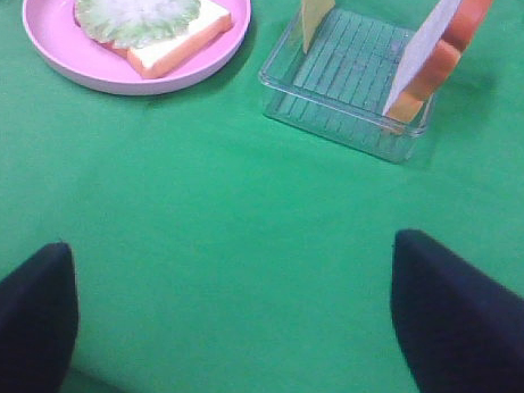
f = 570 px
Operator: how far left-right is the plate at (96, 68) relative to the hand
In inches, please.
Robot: left: 4.2 inches
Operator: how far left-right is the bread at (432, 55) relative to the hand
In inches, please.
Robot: right: 6.0 inches
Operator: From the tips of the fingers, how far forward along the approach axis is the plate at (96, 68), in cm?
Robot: 38.3 centimetres
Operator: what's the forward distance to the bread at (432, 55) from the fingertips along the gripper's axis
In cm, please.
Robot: 29.3 centimetres
